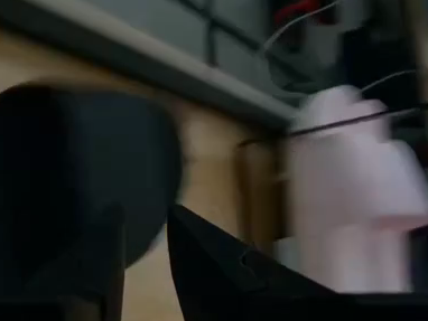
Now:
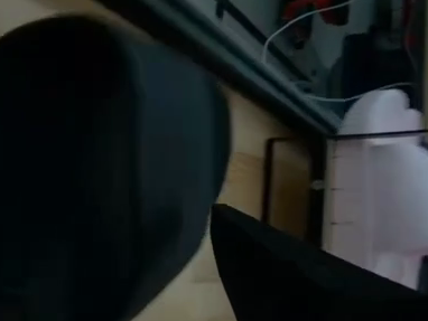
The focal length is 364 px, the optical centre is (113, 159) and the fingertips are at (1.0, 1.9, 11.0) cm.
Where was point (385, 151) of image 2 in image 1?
[332, 141]
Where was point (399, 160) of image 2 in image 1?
[344, 147]
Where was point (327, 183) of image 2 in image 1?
[288, 175]
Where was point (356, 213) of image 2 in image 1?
[315, 196]
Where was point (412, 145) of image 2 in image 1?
[357, 133]
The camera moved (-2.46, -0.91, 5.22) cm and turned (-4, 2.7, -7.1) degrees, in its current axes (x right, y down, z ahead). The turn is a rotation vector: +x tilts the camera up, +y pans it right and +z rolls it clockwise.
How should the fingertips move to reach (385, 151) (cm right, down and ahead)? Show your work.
Match in image 1: (332, 141)
Lens distortion: small
Without the rotation = (332, 141) rotated by (4, -2.7, 7.1) degrees = (312, 142)
Shift in x = 312 - 385 = -73 px
Pixels from centre = 312 - 113 = 199 px
Depth = (focal length * move right - pixels from centre * move ahead) / shift = (364 * (-2.46) - 199 * 5.22) / (-73) = (-895.44 - 1038.78) / (-73) = -1934.22 / (-73) = 26.5 cm
Right of the camera: about 20.1 cm
Down from the camera: about -0.6 cm
Offset = (right, down, depth) - fingertips = (20.1, -0.6, 26.5) - (1.0, 1.9, 11.0) = (19.1, -2.5, 15.5) cm
Would the fingertips close on that exact spot? no
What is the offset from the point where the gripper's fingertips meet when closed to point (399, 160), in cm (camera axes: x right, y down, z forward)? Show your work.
Match in image 1: (344, 147)
Lens distortion: small
Without the rotation = (344, 147) rotated by (4, -2.7, 7.1) degrees = (322, 149)
Shift in x = 322 - 399 = -77 px
Pixels from centre = 322 - 113 = 209 px
Depth = (focal length * move right - pixels from centre * move ahead) / shift = (364 * (-2.46) - 209 * 5.22) / (-77) = (-895.44 - 1090.98) / (-77) = -1986.42 / (-77) = 25.8 cm
Right of the camera: about 20.6 cm
Down from the camera: about 0.0 cm
Offset = (right, down, depth) - fingertips = (20.6, 0.0, 25.8) - (1.0, 1.9, 11.0) = (19.6, -1.9, 14.8) cm
Would the fingertips close on that exact spot? no
